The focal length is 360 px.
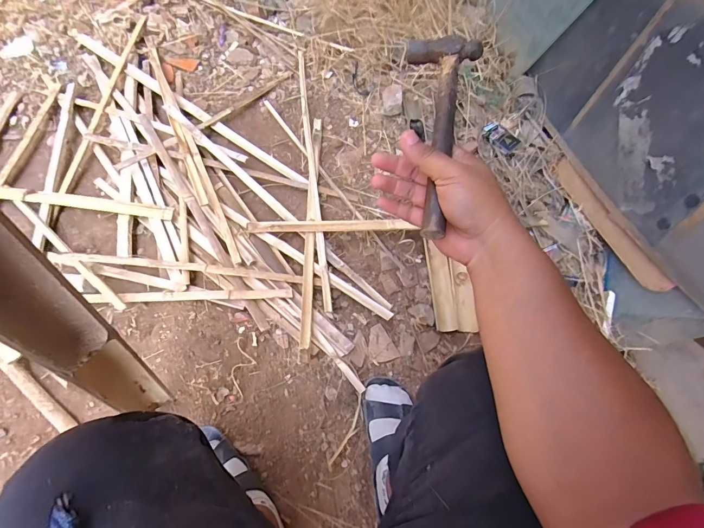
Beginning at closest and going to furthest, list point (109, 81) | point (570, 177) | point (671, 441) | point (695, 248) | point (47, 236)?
point (671, 441) < point (695, 248) < point (47, 236) < point (570, 177) < point (109, 81)

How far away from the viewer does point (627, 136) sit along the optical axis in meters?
0.853

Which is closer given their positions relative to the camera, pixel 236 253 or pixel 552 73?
pixel 236 253

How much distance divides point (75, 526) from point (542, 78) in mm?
1497

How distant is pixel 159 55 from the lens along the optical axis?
120.5cm

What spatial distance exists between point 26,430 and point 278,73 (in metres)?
1.175

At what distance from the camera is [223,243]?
0.849 m

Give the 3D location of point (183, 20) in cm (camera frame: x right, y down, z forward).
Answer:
(-59.3, -85.8, 126.9)

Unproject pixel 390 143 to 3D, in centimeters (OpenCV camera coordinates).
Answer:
(11.9, -36.9, 110.9)

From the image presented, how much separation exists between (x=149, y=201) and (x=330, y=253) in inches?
19.24

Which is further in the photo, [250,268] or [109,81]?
[109,81]

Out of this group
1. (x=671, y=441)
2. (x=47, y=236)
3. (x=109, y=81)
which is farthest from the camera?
(x=109, y=81)

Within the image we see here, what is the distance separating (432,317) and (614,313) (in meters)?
0.435

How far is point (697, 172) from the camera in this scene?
71.3 cm

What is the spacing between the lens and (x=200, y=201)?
855mm

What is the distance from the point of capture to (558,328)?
275mm

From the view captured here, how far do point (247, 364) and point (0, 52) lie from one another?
133.5cm

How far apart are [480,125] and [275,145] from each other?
0.637 m

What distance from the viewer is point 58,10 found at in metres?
1.262

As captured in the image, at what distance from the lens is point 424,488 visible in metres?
0.352

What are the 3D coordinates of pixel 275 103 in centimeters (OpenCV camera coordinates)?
(-24.9, -52.4, 117.8)

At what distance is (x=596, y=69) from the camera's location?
0.983 metres
